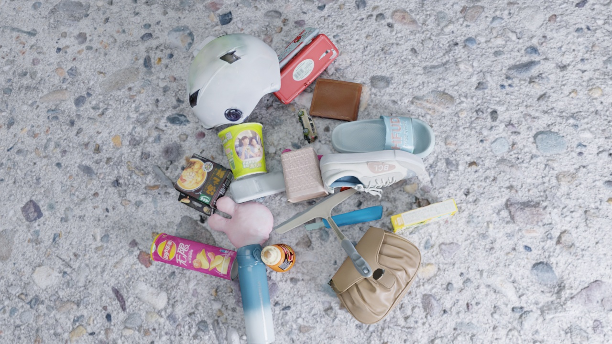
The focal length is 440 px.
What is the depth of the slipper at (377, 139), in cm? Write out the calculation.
Edges: (332, 132), (434, 138)
Physical size parallel to the image plane ≈ 24.4 cm
Size in the image = sqrt((434 - 332)^2 + (138 - 132)^2) = 102 px
Distance from the camera = focal length * physical size / size in the image = 440 * 24.4 / 102 = 105.3 cm
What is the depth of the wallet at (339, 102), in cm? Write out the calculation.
Edges: (312, 96), (360, 103)
Physical size parallel to the image plane ≈ 12.1 cm
Size in the image = sqrt((360 - 312)^2 + (103 - 96)^2) = 49 px
Distance from the camera = focal length * physical size / size in the image = 440 * 12.1 / 49 = 108.7 cm
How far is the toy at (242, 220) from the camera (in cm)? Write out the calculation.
Edges: (207, 222), (273, 222)
Physical size parallel to the image plane ≈ 16.0 cm
Size in the image = 273 - 207 = 66 px
Distance from the camera = focal length * physical size / size in the image = 440 * 16.0 / 66 = 106.7 cm
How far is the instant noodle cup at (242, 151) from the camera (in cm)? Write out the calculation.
Edges: (238, 124), (250, 175)
Physical size parallel to the image plane ≈ 12.9 cm
Size in the image = sqrt((250 - 238)^2 + (175 - 124)^2) = 52 px
Distance from the camera = focal length * physical size / size in the image = 440 * 12.9 / 52 = 109.2 cm
